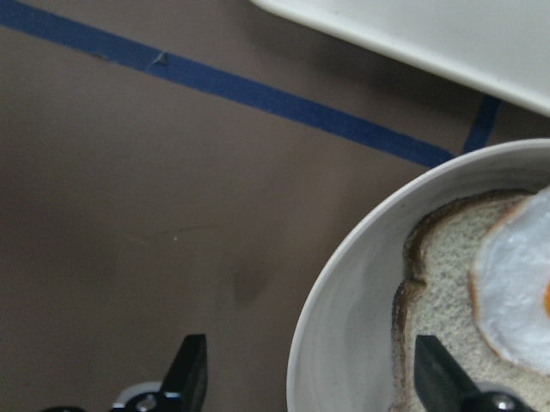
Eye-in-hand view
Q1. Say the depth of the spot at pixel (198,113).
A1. 6.3 in

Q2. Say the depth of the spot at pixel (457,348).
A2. 7.0 in

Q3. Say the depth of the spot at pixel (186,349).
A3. 5.4 in

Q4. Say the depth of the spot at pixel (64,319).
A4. 6.8 in

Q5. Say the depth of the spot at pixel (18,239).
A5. 6.4 in

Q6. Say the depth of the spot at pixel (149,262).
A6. 6.7 in

